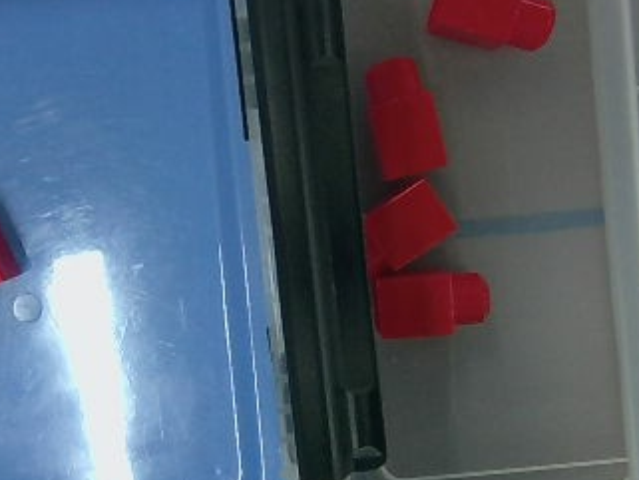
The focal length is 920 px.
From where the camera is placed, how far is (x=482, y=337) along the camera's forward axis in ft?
1.64

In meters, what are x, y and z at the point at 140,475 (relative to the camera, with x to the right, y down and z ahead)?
(-0.099, 0.130, 0.499)

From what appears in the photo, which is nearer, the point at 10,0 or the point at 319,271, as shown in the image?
the point at 319,271

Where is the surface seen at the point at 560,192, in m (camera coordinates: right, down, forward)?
(0.126, -0.025, 0.498)

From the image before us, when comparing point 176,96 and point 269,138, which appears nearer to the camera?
point 269,138

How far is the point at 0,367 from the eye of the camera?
49.2 centimetres

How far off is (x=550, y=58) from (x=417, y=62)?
6.9 centimetres

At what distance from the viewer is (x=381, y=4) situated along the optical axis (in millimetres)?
487

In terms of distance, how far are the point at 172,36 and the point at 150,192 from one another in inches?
3.21

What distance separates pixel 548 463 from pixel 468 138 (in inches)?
7.15

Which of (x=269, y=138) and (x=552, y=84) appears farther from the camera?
(x=552, y=84)

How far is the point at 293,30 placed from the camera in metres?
0.31

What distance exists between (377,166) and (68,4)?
0.18 m

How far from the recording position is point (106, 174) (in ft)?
1.60

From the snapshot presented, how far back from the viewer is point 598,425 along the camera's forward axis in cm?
50.8

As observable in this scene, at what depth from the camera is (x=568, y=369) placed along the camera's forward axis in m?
0.51

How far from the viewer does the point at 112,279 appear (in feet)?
1.61

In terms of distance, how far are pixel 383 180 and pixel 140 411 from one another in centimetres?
18.1

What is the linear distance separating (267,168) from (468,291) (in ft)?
0.60

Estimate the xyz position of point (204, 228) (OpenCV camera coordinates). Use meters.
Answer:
(-0.062, -0.006, 0.492)

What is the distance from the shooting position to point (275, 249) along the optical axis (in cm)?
32.0
